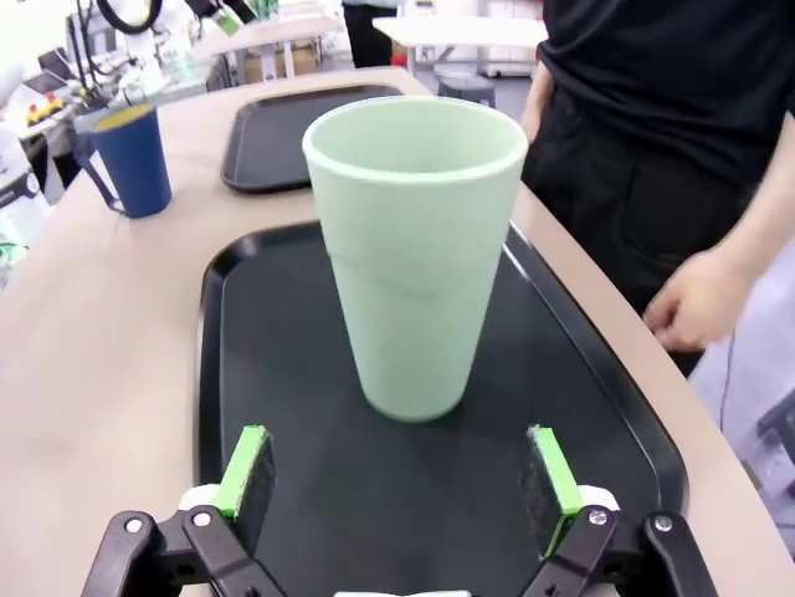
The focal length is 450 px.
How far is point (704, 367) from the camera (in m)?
1.365
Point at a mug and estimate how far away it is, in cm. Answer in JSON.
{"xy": [126, 137], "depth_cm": 37.0}
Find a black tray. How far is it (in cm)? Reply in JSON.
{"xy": [388, 506], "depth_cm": 22.2}
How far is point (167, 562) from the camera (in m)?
0.077
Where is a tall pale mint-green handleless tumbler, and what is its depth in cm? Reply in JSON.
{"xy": [429, 254], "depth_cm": 16.0}
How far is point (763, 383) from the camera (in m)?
1.271
